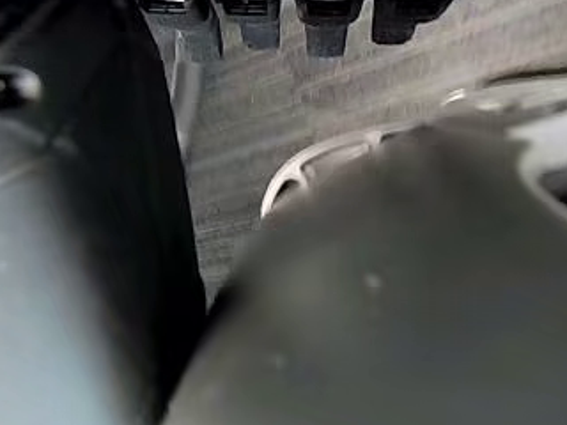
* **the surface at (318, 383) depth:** 6.5 centimetres
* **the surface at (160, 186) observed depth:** 6.3 centimetres
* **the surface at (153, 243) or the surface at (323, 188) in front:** the surface at (153, 243)
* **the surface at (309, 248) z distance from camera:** 8.2 centimetres
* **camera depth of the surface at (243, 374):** 6.8 centimetres
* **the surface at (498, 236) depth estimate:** 7.9 centimetres
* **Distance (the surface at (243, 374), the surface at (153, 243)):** 2.0 centimetres
